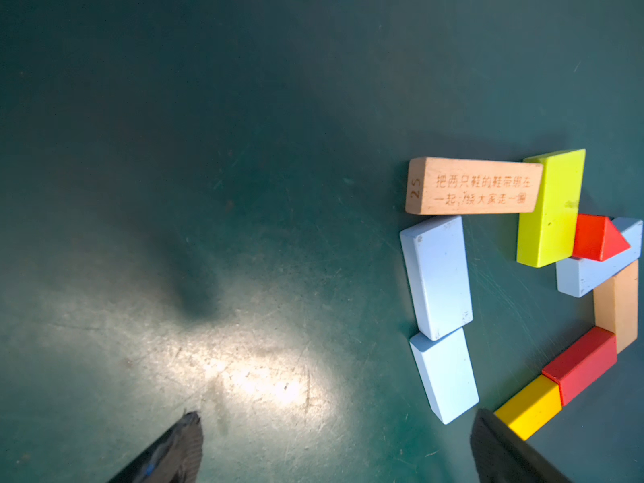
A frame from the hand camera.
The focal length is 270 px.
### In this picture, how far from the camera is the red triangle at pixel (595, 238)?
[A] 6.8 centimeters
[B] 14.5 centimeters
[B] 14.5 centimeters

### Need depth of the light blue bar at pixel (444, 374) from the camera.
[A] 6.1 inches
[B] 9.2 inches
[A] 6.1 inches

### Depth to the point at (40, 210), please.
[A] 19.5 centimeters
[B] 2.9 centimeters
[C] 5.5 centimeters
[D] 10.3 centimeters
[D] 10.3 centimeters

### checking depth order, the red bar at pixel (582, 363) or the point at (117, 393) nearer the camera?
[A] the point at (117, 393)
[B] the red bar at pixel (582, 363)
[A] the point at (117, 393)

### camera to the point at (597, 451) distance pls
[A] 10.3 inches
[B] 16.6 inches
[A] 10.3 inches

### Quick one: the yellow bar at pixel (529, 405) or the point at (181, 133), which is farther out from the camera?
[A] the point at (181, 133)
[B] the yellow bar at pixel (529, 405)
[B] the yellow bar at pixel (529, 405)

